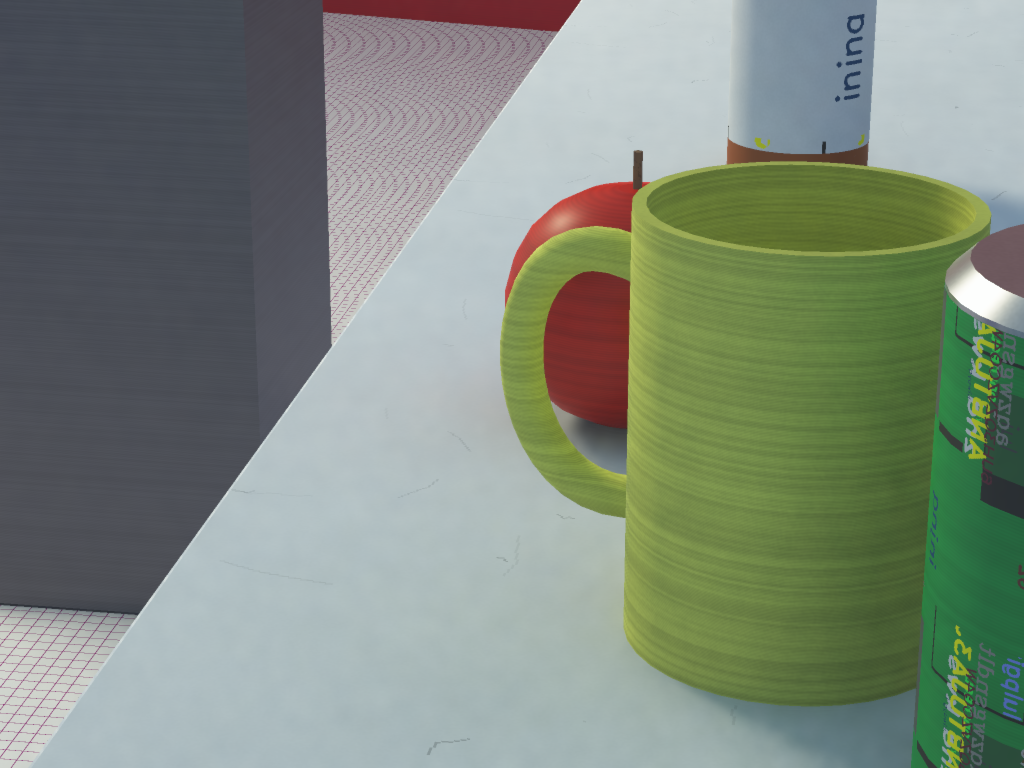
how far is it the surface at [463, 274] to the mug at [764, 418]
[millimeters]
315
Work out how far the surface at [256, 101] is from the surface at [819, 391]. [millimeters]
1419
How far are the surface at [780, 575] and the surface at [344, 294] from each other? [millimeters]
2392
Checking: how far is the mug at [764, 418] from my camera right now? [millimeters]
450
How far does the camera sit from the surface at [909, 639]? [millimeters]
472
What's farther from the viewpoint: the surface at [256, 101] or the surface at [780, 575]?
surface at [256, 101]
